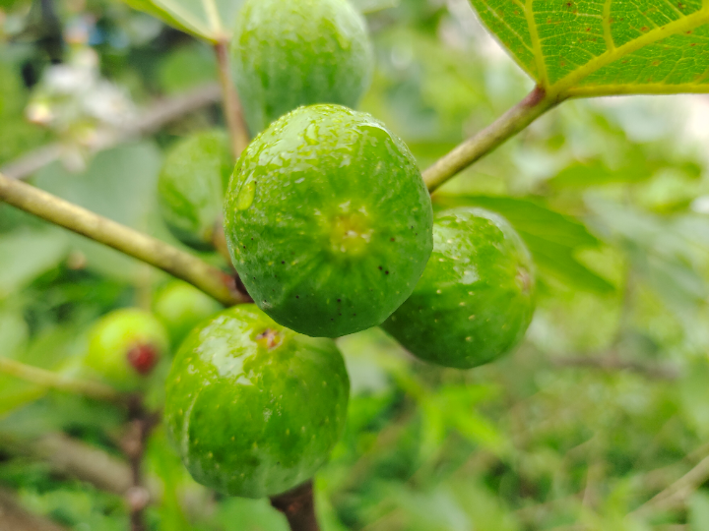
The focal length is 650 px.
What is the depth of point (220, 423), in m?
0.124
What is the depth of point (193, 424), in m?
0.126
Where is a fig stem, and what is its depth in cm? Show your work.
Position in the image: (489, 138)
Edges: (425, 183), (557, 96)
Span in the image = √((557 − 425)² + (183 − 96)²) = 158 px
Real span ≈ 3.2 cm
Distance from the camera = focal length × real span ÷ span in the image = 650 × 3.2 ÷ 158 = 13.2 cm
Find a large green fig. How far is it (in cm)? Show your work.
Position in the image: (329, 221)
Edges: (317, 105), (339, 335)
Span in the image = √((339 − 317)² + (335 − 105)²) = 231 px
Real span ≈ 3.8 cm
Distance from the camera = focal length × real span ÷ span in the image = 650 × 3.8 ÷ 231 = 10.7 cm
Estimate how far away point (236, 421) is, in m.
0.123
